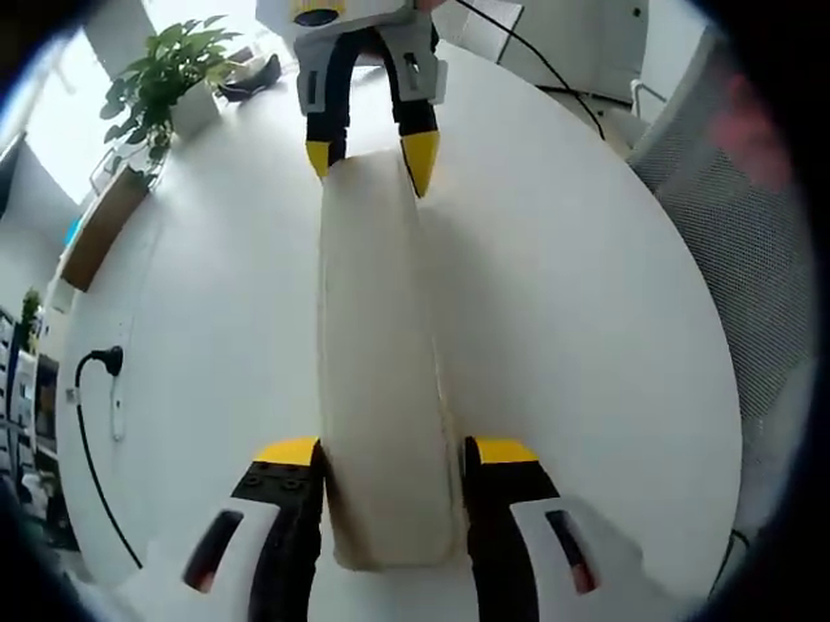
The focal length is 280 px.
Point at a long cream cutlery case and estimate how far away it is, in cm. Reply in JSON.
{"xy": [383, 351], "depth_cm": 10.3}
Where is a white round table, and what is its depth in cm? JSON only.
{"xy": [584, 298], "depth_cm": 14.1}
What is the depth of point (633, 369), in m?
0.119
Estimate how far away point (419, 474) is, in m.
0.084
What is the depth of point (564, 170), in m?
0.184
